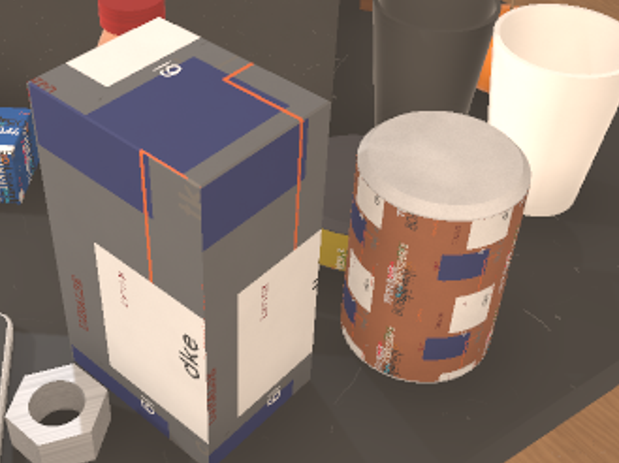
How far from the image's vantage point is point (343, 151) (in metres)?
0.526

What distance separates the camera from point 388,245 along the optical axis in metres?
0.400

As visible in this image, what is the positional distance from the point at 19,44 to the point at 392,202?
261mm

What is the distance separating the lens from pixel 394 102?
21.35 inches

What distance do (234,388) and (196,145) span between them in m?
0.118

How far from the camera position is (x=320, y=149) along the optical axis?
0.354m

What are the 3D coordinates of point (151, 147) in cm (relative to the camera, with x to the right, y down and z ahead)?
(-5.4, -2.9, 31.7)

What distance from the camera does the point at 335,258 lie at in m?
0.495

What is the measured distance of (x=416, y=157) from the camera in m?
0.402

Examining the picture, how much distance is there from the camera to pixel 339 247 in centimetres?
48.9

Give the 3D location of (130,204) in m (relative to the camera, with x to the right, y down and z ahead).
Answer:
(-0.065, -0.010, 0.338)

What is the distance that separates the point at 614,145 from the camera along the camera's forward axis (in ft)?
1.974

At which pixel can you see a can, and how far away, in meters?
[431,243], 0.389 meters

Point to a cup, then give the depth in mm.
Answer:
[557, 102], 484 mm
